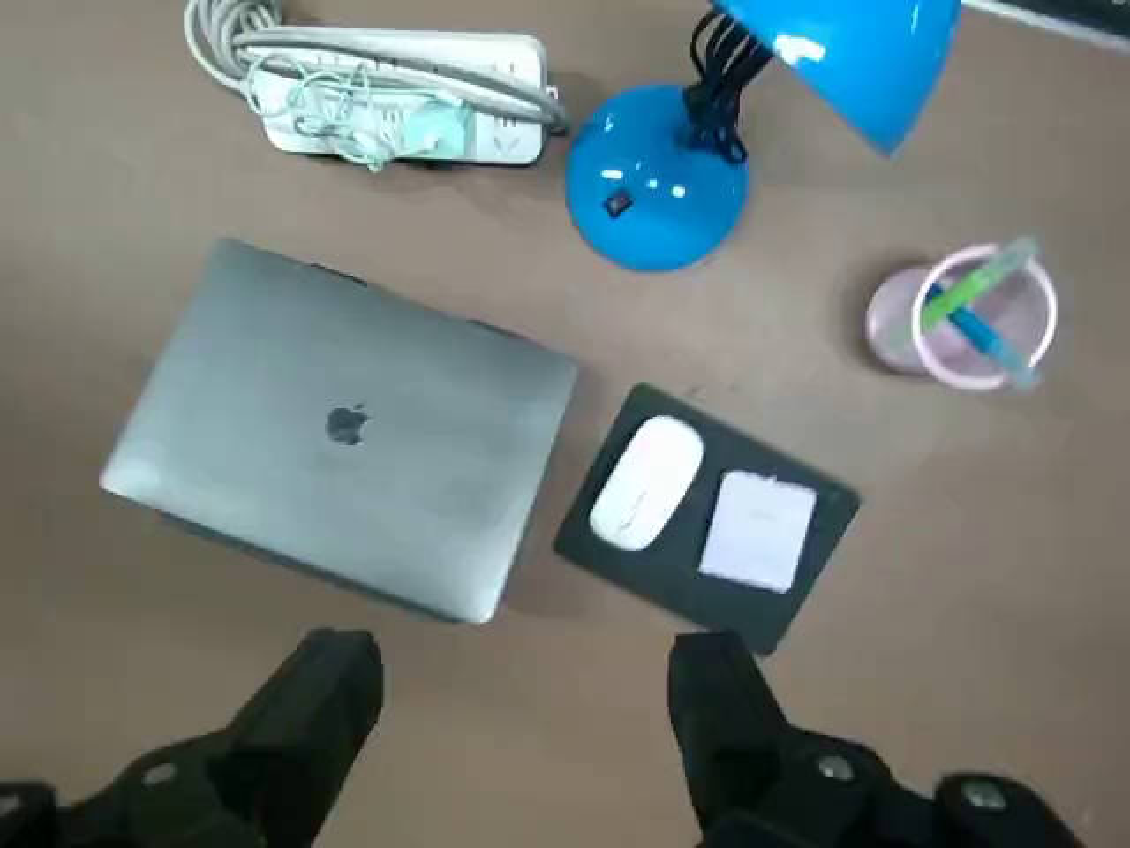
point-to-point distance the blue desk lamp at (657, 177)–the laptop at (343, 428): 11.9 inches.
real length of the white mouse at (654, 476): 4.5 inches.
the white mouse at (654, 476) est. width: 2.3 inches.
